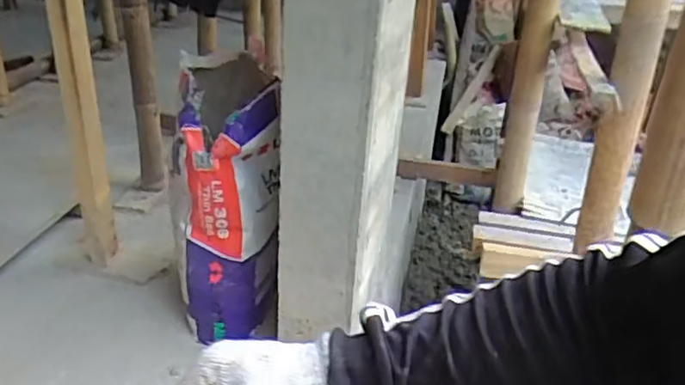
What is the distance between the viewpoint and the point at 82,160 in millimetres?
1564

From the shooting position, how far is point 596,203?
131.9 centimetres

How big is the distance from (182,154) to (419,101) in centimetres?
173.5

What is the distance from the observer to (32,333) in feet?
4.86

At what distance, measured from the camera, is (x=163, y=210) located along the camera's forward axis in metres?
1.90

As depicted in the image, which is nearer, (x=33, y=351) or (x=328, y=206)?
(x=328, y=206)

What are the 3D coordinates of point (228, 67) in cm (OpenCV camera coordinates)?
(-24.5, -26.9, 136.5)

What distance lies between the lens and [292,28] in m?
1.00

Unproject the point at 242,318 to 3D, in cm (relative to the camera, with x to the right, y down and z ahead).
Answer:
(-23.5, 29.5, 148.8)

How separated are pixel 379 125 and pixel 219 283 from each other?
1.780 feet

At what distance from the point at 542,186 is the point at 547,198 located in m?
0.04

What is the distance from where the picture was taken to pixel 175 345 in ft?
4.88

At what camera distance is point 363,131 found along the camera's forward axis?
1106mm

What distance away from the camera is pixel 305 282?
4.146ft

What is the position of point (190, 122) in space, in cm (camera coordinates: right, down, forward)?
(-29.6, -13.7, 123.6)

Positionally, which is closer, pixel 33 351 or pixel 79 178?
pixel 33 351

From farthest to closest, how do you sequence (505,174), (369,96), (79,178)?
(505,174) > (79,178) > (369,96)

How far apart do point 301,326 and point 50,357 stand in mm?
580

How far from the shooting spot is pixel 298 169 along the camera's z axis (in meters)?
1.12

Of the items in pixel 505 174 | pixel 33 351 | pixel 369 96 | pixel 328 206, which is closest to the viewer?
pixel 369 96

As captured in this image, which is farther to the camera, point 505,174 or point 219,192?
point 505,174

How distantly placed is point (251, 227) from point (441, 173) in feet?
3.51

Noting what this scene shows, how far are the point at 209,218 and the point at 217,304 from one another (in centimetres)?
23.2
